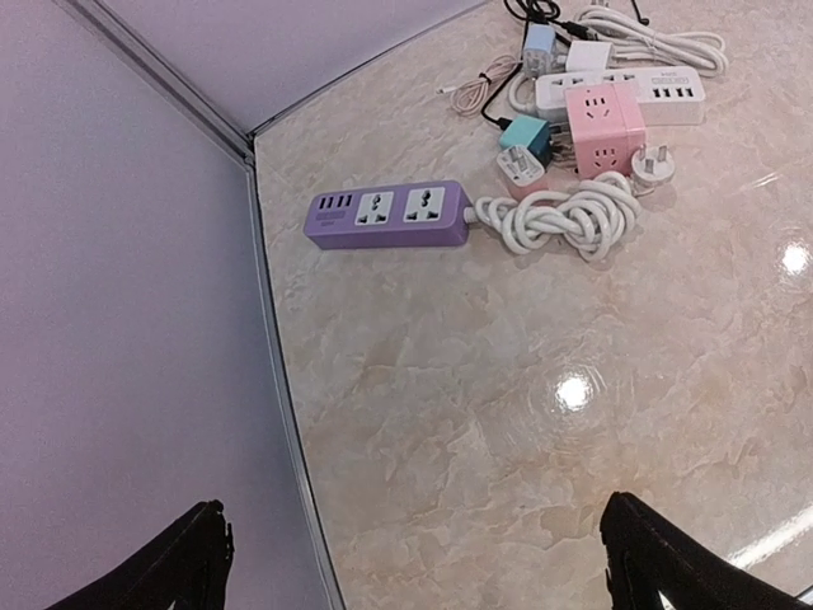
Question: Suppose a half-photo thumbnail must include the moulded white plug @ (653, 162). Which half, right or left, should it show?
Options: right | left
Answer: right

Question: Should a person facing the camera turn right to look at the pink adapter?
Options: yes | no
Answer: no

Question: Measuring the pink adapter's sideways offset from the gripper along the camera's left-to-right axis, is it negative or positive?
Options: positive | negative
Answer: positive

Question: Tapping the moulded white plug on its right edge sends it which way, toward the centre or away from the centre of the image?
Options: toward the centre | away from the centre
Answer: toward the centre

